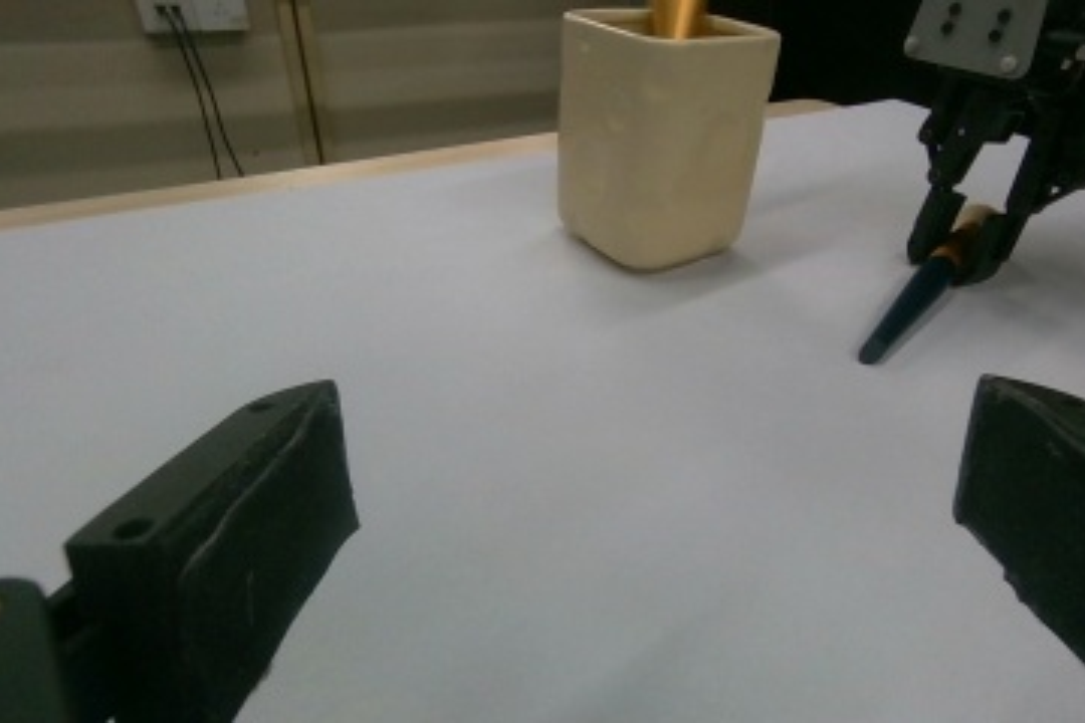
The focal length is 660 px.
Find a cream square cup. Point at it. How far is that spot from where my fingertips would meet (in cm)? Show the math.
Where the fingertips would meet: pixel (644, 405), depth ≈ 11.4 cm
Cream square cup: pixel (661, 125), depth ≈ 28.1 cm
Forward = object depth − fingertip depth = 28.1 − 11.4 = 16.7 cm
Right of the fingertips ≈ 2.2 cm
Down from the fingertips ≈ -11.0 cm
Total distance = √(forward² + right² + down²) = √(16.7² + 2.2² + (-11.0)²) = 20.1 cm
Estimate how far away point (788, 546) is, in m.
0.20
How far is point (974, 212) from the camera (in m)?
0.37
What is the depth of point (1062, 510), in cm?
7.5
